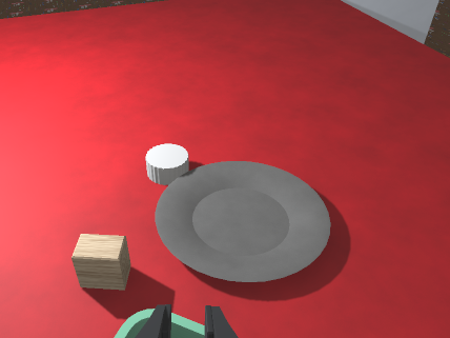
- Camera frame vertical offset sign from the gripper's centerline for the cap: up
- approach-axis distance from the fingertips to the block: 0.235 meters
- the cap distance along gripper axis: 0.377 meters
